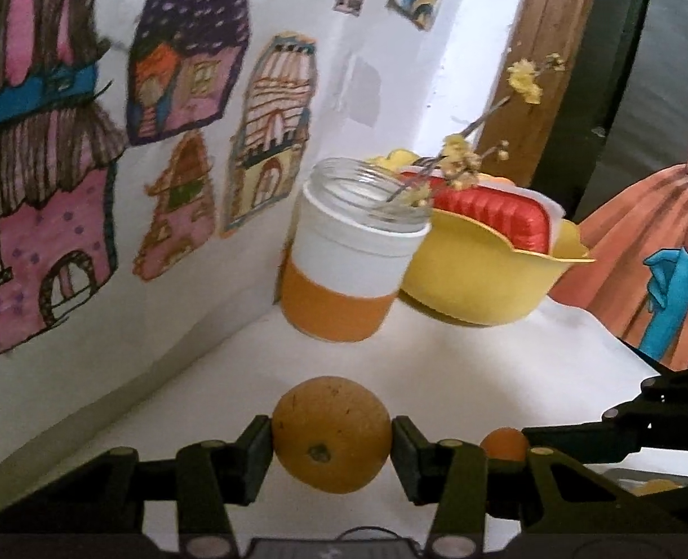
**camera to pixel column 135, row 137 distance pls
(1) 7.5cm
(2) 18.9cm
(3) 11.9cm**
(3)

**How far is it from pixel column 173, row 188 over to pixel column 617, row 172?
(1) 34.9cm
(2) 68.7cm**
(2)

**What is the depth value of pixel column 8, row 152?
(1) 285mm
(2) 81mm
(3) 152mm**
(2)

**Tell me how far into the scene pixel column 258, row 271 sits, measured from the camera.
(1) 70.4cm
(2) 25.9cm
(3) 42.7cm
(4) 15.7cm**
(2)

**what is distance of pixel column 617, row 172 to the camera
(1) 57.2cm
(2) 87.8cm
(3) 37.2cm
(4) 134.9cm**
(1)

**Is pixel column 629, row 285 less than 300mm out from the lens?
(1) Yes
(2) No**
(2)

